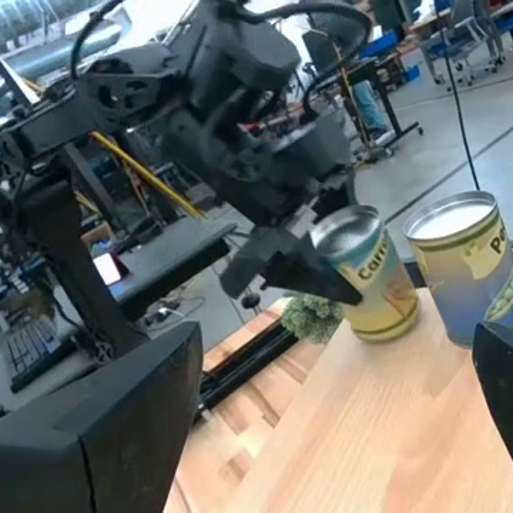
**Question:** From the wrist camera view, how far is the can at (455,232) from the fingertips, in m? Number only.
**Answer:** 0.217

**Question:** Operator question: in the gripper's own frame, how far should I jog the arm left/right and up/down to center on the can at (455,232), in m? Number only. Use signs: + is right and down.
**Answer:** 0.090, 0.034

